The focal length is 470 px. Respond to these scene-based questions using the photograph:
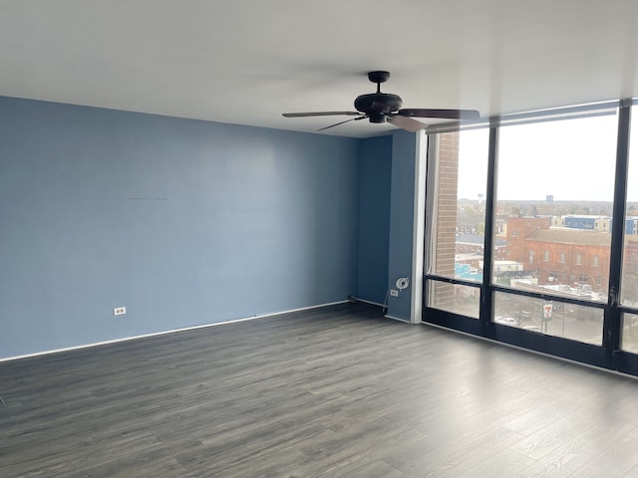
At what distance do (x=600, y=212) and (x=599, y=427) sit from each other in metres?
2.08

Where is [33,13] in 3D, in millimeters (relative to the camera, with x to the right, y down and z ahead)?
(-1478, -1169, 2408)

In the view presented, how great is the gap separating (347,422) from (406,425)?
43 centimetres

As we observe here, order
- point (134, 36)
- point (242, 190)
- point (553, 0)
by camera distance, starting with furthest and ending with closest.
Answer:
point (242, 190)
point (134, 36)
point (553, 0)

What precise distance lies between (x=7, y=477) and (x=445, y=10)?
11.6ft

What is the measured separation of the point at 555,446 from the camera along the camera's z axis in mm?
3090

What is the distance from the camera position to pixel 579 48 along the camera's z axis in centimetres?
287

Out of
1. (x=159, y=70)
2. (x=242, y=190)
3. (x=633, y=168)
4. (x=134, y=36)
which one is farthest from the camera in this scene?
(x=242, y=190)

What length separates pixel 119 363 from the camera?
14.8ft

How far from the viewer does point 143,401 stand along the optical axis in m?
3.72

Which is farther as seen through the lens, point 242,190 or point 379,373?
point 242,190

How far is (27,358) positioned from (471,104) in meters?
5.02

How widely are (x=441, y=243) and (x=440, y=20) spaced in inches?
151

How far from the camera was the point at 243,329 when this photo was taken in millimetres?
5742

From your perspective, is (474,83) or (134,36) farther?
(474,83)

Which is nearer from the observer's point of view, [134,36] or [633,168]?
[134,36]

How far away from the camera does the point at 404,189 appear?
6.15 meters

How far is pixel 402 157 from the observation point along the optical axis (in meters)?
6.14

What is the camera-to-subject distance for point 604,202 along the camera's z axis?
14.6ft

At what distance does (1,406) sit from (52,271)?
4.92 ft

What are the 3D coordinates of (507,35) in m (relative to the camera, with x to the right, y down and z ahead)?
(1.08, -1.17, 2.66)

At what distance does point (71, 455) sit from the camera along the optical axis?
2.94m

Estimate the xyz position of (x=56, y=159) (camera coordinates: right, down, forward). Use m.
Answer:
(-2.65, -0.80, 4.69)
